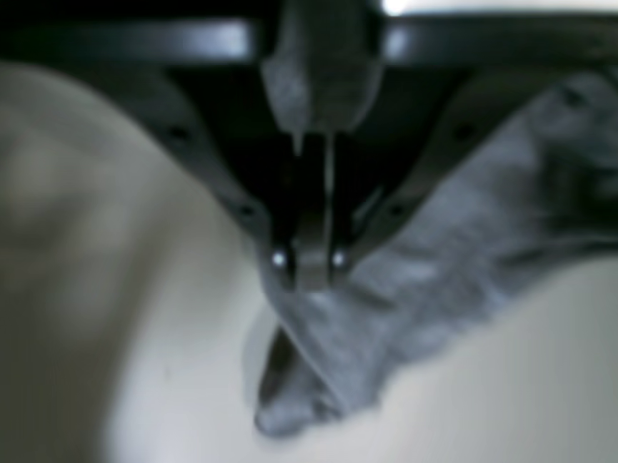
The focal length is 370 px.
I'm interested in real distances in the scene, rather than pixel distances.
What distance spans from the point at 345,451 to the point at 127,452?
0.384 feet

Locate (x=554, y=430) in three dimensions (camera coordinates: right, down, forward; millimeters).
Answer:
(175, 142, 270)

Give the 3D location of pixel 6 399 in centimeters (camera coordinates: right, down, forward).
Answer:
(-13.3, 7.4, 17.4)

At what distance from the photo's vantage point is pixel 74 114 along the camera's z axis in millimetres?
163

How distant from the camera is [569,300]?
25.7 cm

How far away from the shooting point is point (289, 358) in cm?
20.7

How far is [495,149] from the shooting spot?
21.9 centimetres

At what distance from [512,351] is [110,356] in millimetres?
239

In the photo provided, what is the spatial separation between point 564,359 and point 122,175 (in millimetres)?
300

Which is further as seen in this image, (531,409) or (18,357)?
(531,409)

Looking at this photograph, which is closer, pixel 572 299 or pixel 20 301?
pixel 20 301

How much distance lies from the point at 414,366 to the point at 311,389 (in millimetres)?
65

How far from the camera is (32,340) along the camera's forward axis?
172mm

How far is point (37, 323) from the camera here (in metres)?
0.17

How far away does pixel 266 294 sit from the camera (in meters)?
0.20

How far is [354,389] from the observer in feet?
0.71

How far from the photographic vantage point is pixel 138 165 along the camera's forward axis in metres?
0.17

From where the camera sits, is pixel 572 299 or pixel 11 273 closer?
pixel 11 273

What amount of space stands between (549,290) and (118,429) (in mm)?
267

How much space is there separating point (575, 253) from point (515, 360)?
3.22 inches

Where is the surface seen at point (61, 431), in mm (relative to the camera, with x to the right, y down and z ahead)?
(-114, 92, 182)
